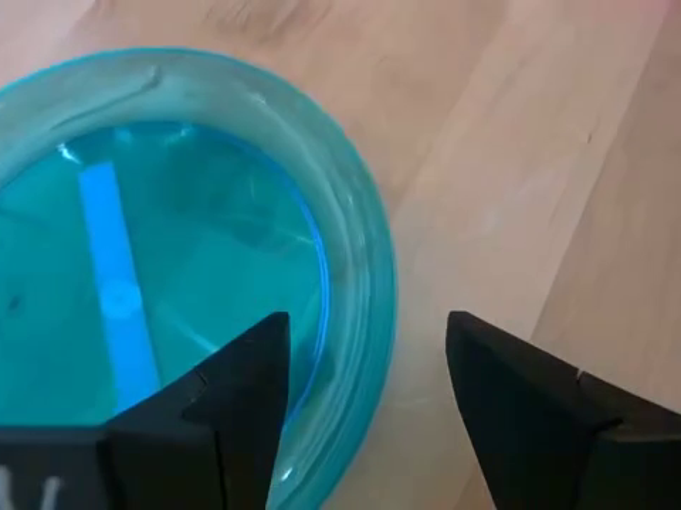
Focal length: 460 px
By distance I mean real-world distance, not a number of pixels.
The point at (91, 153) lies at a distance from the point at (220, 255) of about 0.06m.
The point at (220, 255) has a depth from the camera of 0.14m.
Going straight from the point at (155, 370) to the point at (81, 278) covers 0.04m.
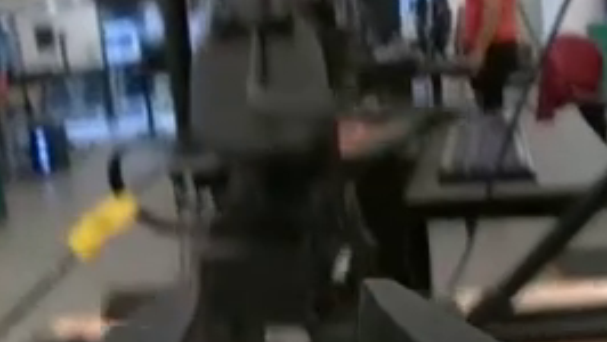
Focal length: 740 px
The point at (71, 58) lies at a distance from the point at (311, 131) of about 5.48m.
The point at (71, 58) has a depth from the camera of 5.45m.
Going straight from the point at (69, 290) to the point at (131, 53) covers 2.56m.
